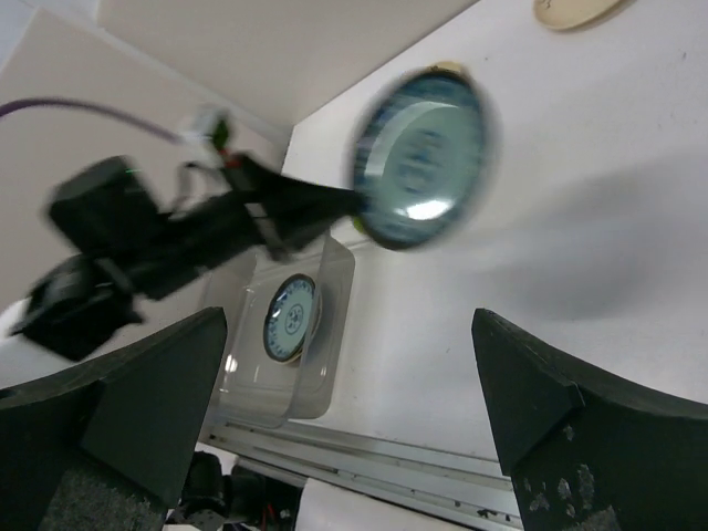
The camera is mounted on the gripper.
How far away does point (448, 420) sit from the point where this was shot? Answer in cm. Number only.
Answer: 47.1
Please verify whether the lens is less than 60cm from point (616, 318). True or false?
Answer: true
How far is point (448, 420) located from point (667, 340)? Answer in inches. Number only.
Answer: 8.9
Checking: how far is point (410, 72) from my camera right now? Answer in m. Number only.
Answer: 0.795
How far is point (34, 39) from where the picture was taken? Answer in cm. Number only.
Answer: 81.8
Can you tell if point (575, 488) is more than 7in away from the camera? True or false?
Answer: false
